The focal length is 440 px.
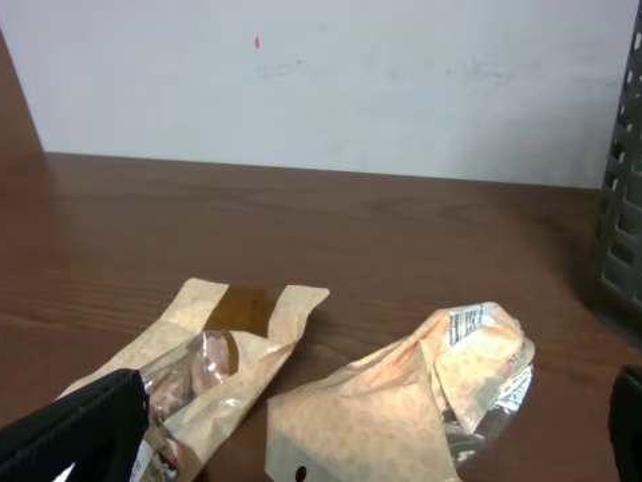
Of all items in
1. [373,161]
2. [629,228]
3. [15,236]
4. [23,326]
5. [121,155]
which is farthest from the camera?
[121,155]

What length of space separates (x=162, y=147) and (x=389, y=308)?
1.495 ft

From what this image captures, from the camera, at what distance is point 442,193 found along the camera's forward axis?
55.6 cm

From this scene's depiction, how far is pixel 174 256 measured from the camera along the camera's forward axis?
1.442ft

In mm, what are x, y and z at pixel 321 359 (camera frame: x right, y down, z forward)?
(1, 87, 320)

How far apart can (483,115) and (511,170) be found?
8.8 cm

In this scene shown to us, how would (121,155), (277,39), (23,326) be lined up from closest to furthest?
(23,326) → (277,39) → (121,155)

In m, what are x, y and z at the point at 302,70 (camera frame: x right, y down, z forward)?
(-0.022, -0.219, 0.561)

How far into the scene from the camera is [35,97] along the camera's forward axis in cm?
65.5

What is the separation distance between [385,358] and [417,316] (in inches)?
4.06

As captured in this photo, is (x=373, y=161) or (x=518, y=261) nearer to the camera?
(x=518, y=261)

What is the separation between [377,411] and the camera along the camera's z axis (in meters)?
0.214

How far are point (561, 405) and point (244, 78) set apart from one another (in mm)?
515

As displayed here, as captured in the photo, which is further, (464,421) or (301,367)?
(301,367)

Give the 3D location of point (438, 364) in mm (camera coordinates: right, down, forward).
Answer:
(75, 79, 272)

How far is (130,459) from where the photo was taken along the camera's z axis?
9.4cm

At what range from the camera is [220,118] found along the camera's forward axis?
2.023ft

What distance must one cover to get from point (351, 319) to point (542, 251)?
228 millimetres

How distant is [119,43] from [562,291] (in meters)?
0.610

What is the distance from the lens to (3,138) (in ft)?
2.086

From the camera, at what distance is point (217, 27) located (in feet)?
1.820

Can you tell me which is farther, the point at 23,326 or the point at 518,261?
the point at 518,261

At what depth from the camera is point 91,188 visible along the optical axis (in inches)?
22.74
